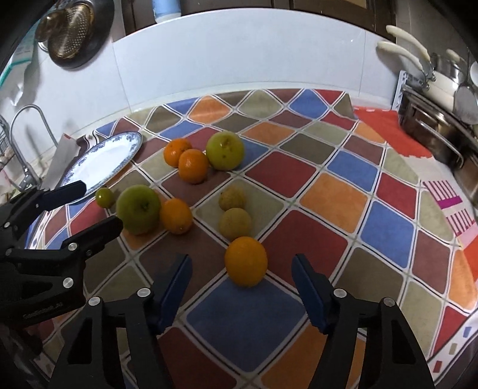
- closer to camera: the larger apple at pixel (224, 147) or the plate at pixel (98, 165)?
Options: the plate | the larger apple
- the larger apple
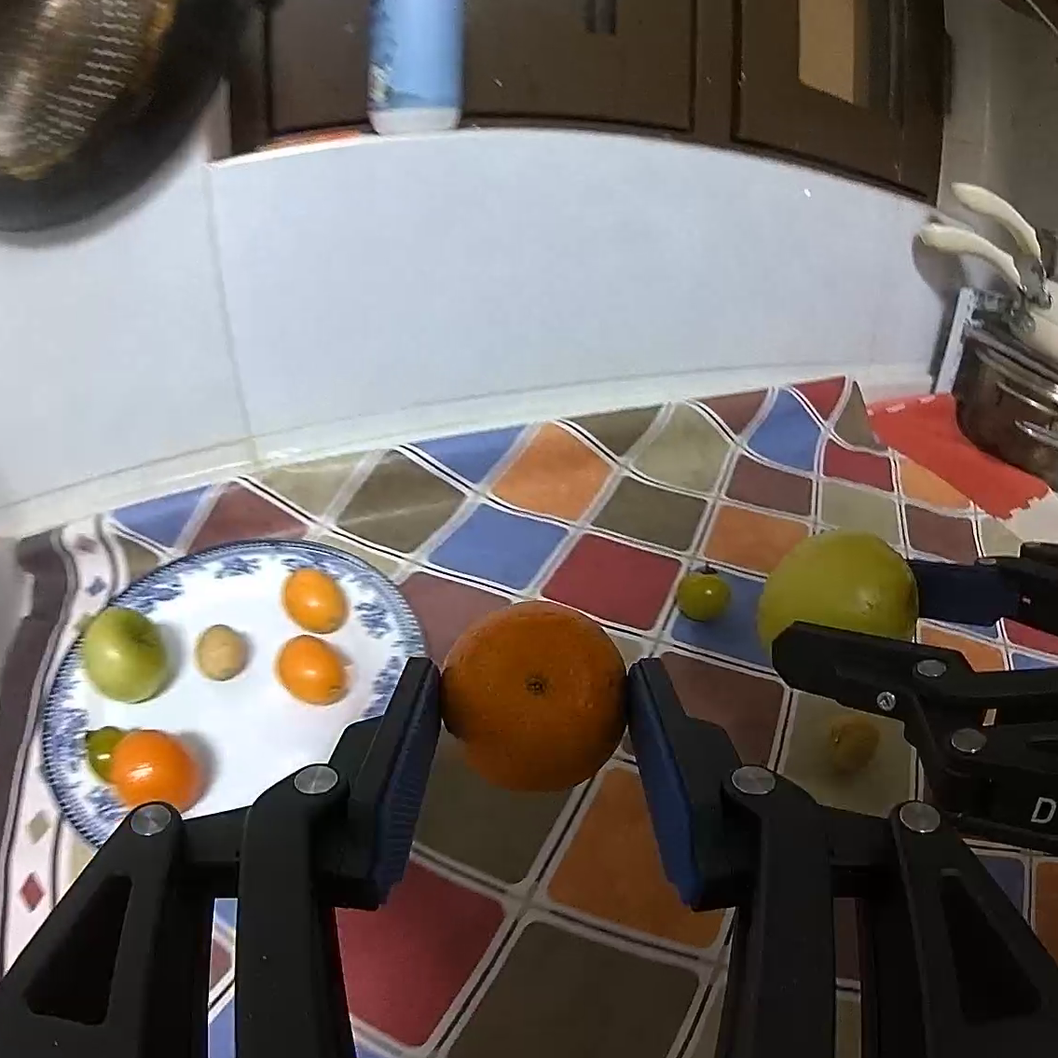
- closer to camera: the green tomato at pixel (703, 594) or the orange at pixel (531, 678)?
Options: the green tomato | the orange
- the orange
